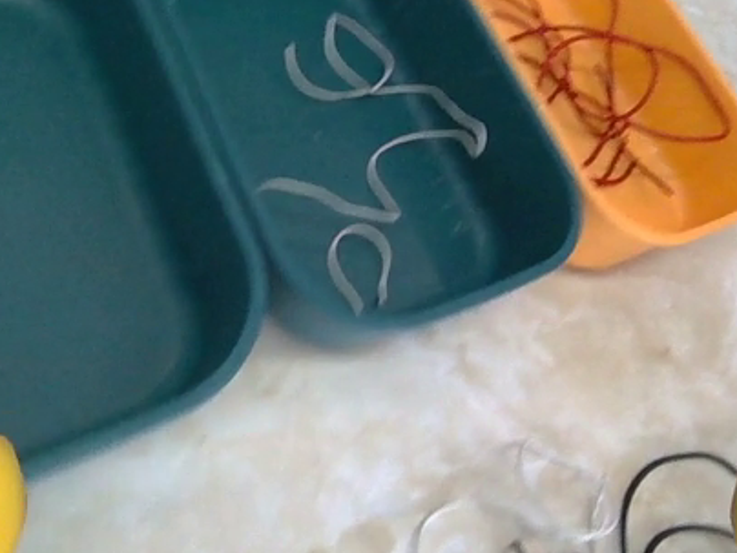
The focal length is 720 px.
Operator: To drop the teal bin located at column 46, row 132 out of the shot soonest, which way should the camera pan, right or left?
Robot: right
Operator: Which thirds line could the teal bin located at column 46, row 132 reach without crossing the centre of the frame: left or right?
Robot: left
Operator: A person stands in front of the camera, facing it. Which of their hands, right or left, is farther from the orange bin located at column 695, row 156?
Robot: right
